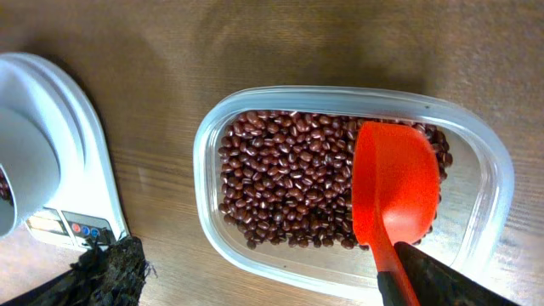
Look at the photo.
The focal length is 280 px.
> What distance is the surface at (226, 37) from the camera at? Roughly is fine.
0.21 m from the camera.
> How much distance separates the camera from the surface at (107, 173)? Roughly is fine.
Roughly 0.27 m.
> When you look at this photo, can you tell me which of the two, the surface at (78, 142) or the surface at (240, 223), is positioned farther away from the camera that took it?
I'd go with the surface at (78, 142).
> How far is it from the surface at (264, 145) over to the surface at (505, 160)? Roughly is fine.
They're about 0.12 m apart.
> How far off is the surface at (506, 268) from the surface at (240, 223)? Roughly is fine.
I get 0.20 m.
